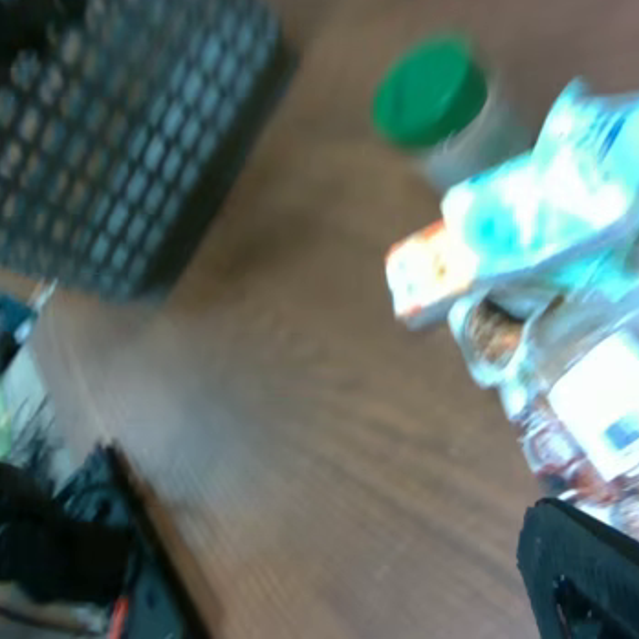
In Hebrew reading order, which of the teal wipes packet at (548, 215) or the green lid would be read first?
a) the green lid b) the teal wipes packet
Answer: b
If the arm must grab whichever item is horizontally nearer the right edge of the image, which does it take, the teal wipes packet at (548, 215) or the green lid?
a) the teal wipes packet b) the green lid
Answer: a
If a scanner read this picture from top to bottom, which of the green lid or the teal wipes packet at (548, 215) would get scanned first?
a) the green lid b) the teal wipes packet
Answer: a
